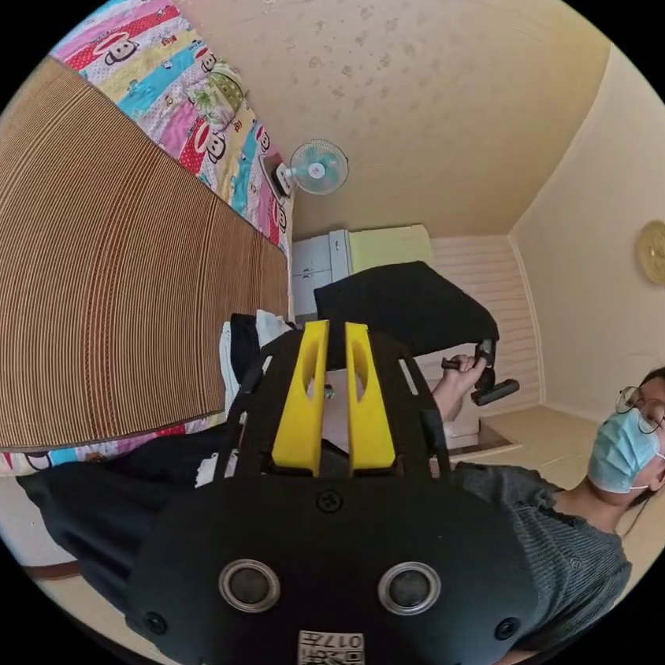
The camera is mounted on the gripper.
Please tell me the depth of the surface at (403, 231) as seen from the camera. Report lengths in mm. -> about 2054 mm
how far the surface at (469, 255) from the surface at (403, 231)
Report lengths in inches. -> about 34.7 in
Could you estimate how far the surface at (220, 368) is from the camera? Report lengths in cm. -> about 64.1 cm
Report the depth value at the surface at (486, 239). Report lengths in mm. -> about 2104 mm
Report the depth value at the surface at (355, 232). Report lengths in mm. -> about 2138 mm
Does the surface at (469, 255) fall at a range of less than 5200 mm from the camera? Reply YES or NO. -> YES
